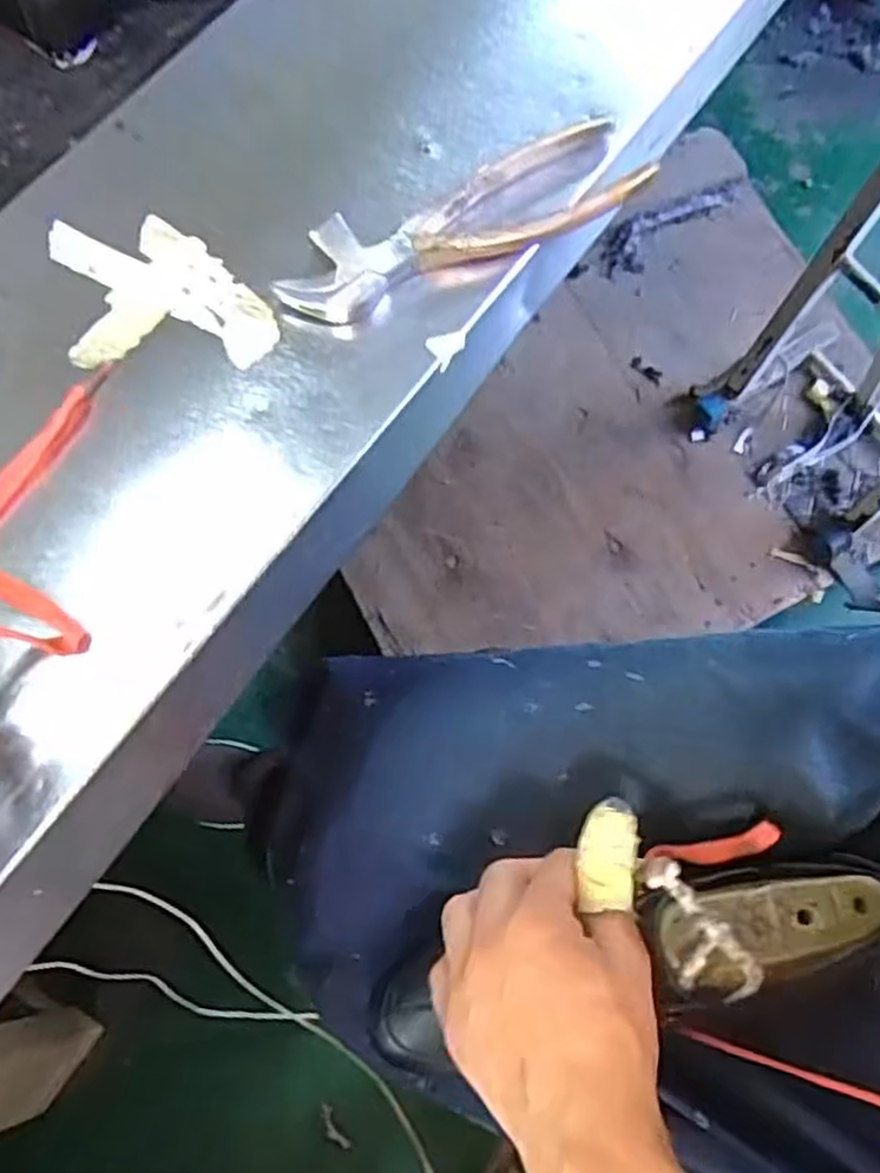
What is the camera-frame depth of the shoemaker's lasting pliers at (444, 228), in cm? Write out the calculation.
Edge pixels: (293, 316), (653, 165)
Physical size across the view ≈ 19.0 cm
Size in the image = √((653 - 293)² + (316 - 165)²) = 390 px
Focal length ≈ 840 px
Distance = focal length × physical size / size in the image = 840 × 19.0 / 390 = 40.9 cm
